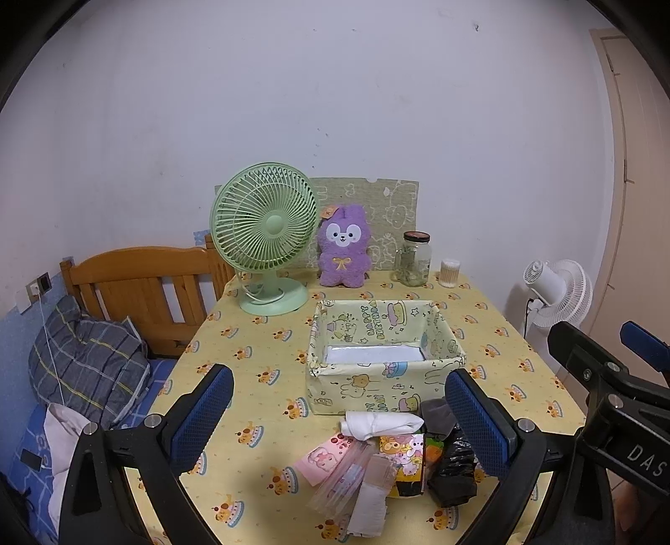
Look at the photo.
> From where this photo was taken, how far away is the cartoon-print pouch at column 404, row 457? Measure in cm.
22.9 centimeters from the camera.
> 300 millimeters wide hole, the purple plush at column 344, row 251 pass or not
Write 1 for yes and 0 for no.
1
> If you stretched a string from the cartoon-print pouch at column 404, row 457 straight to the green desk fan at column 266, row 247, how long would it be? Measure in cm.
About 40.0 centimeters.
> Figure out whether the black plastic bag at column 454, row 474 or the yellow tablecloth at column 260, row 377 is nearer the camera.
The black plastic bag is closer.
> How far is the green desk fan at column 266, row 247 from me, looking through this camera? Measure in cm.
Roughly 45.6 centimeters.
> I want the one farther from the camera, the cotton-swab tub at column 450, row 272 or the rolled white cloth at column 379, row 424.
That's the cotton-swab tub.
